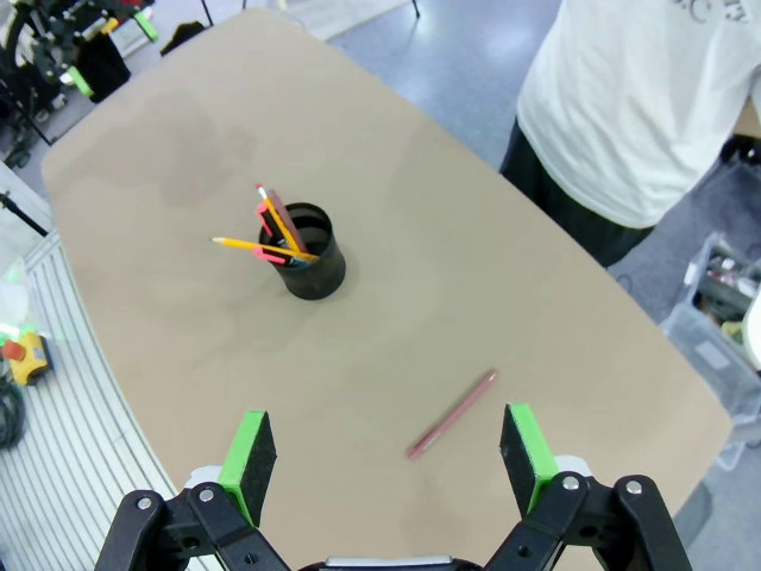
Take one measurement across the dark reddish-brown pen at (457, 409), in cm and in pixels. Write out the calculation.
Physical size ≈ 13.9 cm
Edge pixels: (408, 457), (497, 372)
Size in pixels = √((497 - 408)² + (457 - 372)²) = 123 px
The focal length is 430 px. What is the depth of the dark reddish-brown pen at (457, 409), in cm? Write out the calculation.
Depth = focal length × physical size / size in pixels = 430 × 13.9 / 123 = 48.6 cm
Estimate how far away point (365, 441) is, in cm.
47.1
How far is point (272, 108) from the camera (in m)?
0.660
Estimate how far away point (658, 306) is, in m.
1.406
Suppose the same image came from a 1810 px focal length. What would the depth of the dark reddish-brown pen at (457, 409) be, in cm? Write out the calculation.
Depth = focal length × physical size / size in pixels = 1810 × 13.9 / 123 = 204.5 cm
